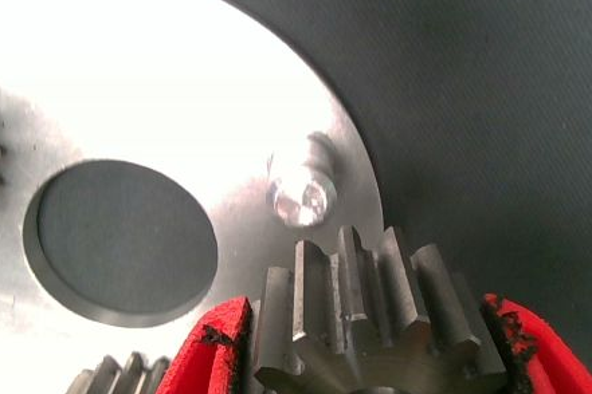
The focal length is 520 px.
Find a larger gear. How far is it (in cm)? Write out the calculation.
Position in the image: (377, 366)
Endpoints: (251, 362), (503, 370)
Apparent span = √((503 − 251)² + (370 − 362)²) = 252 px
Actual span ≈ 3.7 cm
Distance = focal length × actual span / apparent span = 520 × 3.7 / 252 = 7.6 cm
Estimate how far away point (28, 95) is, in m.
0.121
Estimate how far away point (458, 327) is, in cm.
7.6
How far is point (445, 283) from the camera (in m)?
0.085
